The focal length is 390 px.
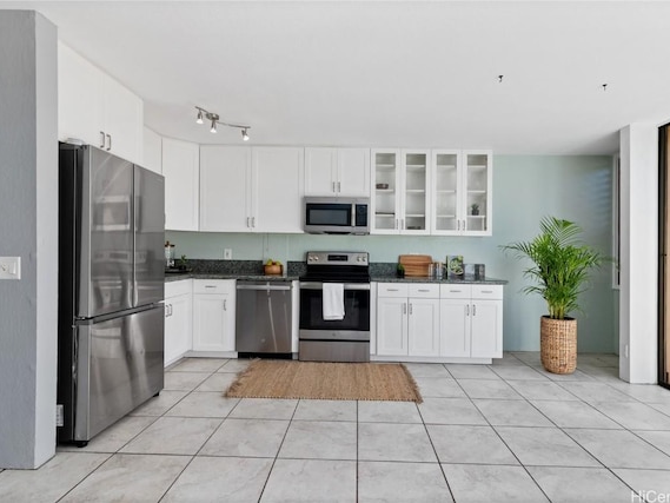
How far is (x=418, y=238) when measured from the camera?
15.3 ft

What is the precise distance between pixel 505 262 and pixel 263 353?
2991 millimetres

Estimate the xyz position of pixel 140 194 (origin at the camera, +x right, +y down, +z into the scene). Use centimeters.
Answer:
(-134, -39, 277)

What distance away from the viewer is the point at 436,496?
6.02 ft

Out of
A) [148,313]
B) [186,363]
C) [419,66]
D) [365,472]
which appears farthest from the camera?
[186,363]

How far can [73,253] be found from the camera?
7.40ft

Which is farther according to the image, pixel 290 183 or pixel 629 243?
pixel 290 183

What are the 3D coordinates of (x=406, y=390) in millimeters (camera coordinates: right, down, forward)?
(604, 1161, 3239)

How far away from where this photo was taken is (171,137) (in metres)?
4.21

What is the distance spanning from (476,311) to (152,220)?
3.14 m

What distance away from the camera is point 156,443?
239 cm

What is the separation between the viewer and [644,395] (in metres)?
3.13

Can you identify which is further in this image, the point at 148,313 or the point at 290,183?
the point at 290,183

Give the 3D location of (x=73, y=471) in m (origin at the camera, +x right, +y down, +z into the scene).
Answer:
(-1.36, 1.14, 2.09)

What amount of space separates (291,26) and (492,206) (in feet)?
10.8

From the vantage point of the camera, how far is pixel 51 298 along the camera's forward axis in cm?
217

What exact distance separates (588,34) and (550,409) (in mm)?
2476

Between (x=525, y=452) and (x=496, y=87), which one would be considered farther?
(x=496, y=87)

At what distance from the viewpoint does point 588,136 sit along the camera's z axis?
12.3 ft

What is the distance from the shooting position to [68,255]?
7.42 ft

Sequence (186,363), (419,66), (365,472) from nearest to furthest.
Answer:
(365,472) < (419,66) < (186,363)

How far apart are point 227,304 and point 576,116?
3723mm

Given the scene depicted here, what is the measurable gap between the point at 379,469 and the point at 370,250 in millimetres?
2871
